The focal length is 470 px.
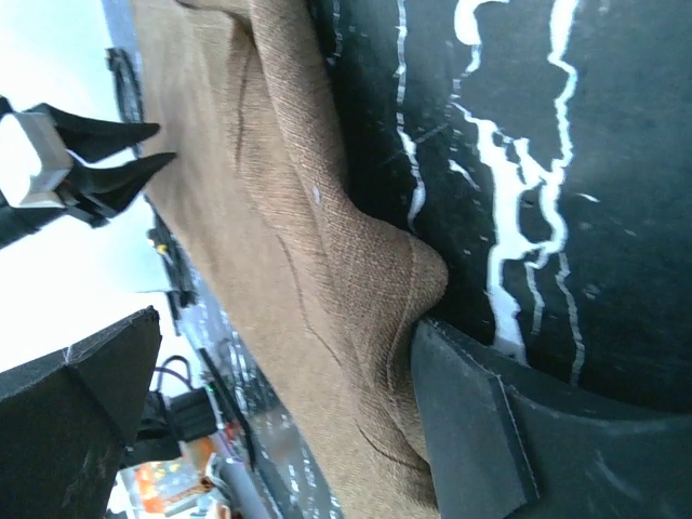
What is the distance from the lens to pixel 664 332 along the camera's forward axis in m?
0.093

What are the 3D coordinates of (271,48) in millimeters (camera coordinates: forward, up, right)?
(153, 70, -25)

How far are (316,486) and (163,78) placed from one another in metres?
0.358

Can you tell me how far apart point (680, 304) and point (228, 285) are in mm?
302

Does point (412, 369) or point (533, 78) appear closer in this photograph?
point (533, 78)

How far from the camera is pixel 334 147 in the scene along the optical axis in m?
0.149

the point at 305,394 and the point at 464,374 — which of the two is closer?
the point at 464,374

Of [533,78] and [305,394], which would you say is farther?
[305,394]

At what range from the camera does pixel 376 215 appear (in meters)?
0.168

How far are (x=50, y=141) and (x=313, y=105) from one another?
23.3cm

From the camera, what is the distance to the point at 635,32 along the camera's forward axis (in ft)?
0.275

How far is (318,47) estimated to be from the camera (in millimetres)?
160

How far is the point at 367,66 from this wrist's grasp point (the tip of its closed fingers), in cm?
8.5

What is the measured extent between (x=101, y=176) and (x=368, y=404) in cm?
30.6

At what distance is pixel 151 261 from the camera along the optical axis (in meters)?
0.775

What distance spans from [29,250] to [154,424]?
1.177ft

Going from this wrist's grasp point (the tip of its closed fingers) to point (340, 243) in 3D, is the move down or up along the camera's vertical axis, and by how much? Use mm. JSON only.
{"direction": "up", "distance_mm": 24}

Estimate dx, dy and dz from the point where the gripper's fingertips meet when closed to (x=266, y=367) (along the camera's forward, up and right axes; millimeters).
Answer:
(159, -52, -32)

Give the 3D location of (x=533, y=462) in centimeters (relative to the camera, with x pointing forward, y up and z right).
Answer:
(7.4, -3.1, 2.8)

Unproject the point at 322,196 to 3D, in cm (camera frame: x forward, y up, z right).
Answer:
(14.3, 1.9, -0.7)

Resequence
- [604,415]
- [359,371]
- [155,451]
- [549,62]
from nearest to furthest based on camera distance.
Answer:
[604,415] → [549,62] → [359,371] → [155,451]

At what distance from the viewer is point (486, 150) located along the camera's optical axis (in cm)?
11.8

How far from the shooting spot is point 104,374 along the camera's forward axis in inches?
4.05

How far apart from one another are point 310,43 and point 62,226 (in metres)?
0.678

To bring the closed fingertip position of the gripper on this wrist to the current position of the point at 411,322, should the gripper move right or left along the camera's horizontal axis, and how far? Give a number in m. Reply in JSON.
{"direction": "right", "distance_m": 0.040}

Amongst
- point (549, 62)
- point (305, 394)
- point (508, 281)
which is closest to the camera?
point (549, 62)

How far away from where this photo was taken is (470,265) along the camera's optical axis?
5.26 inches
